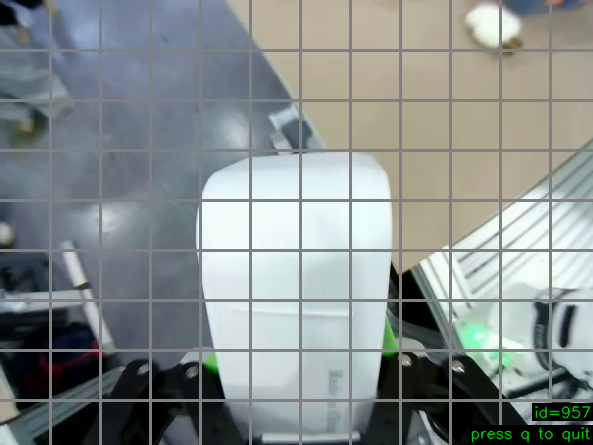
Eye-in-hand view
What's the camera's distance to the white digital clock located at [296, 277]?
8cm
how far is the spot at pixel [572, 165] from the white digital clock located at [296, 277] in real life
77cm
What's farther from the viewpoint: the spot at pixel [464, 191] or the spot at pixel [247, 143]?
the spot at pixel [247, 143]
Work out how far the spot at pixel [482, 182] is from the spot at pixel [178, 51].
148cm
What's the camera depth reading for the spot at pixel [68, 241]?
123cm
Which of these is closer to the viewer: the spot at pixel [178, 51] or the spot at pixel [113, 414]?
the spot at pixel [113, 414]
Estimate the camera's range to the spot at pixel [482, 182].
38cm
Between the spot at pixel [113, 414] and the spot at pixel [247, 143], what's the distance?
131cm
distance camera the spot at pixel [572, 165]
54cm
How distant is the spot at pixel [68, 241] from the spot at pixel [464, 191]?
147cm
